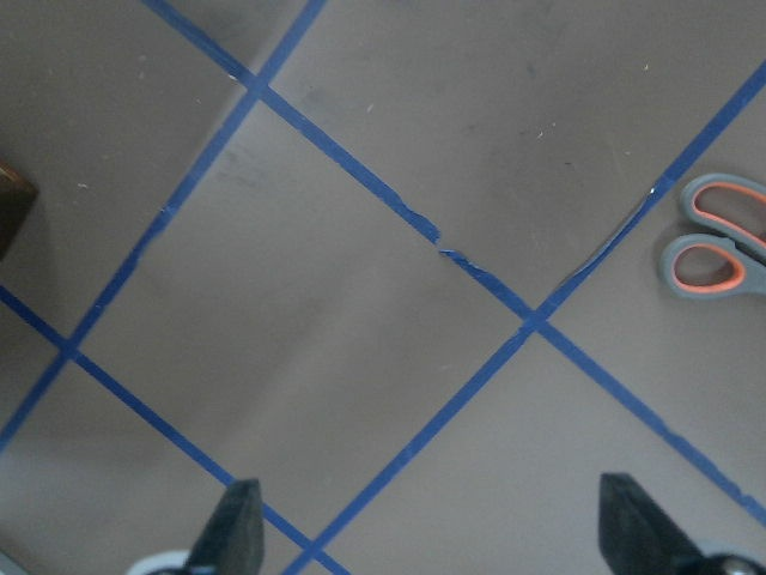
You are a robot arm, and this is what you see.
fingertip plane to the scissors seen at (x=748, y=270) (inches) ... 7.3
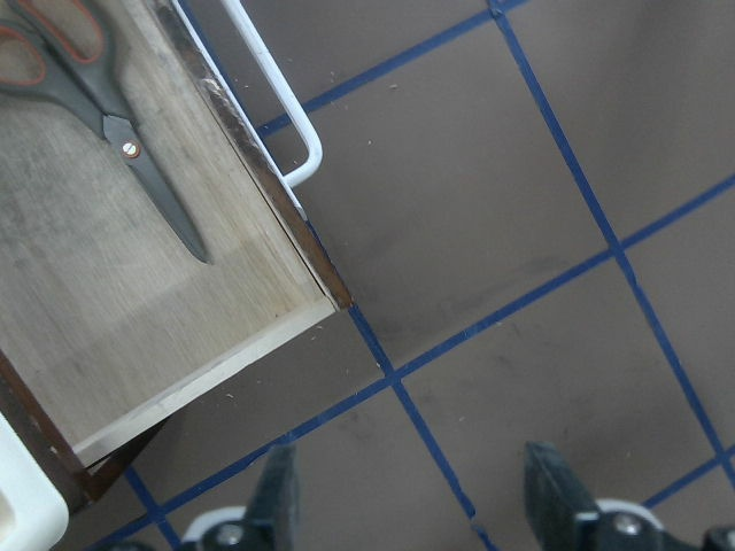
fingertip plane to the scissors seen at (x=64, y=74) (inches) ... 6.5
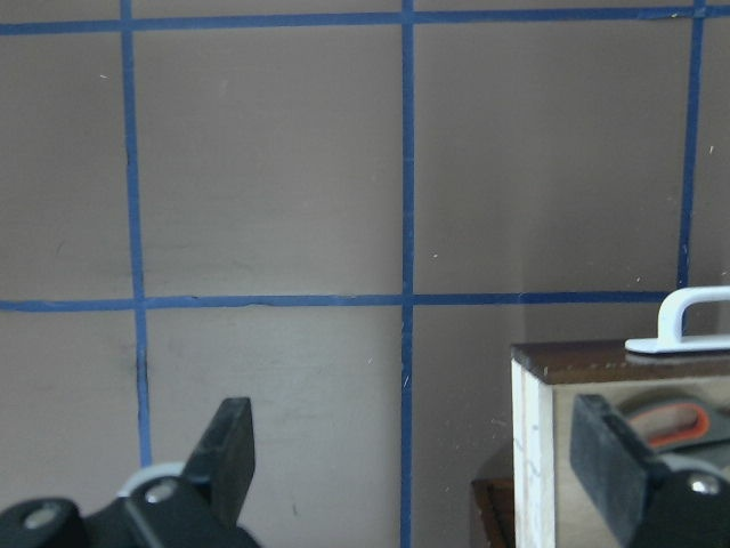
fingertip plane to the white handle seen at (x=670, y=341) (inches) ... 5.9
